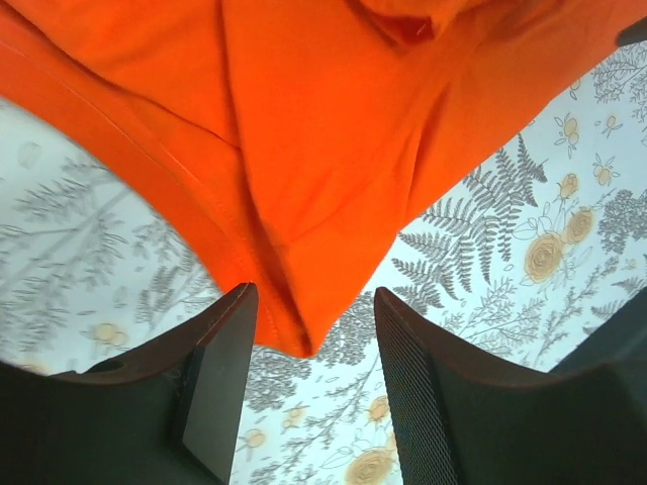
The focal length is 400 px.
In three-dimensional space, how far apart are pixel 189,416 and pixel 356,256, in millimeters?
156 millimeters.

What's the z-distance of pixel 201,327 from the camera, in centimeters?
9.9 centimeters.

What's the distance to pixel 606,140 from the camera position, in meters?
0.301 meters.

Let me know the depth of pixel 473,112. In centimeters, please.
23.7 centimeters.

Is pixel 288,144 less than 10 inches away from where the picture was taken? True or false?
True.

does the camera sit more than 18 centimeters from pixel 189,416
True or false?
False.

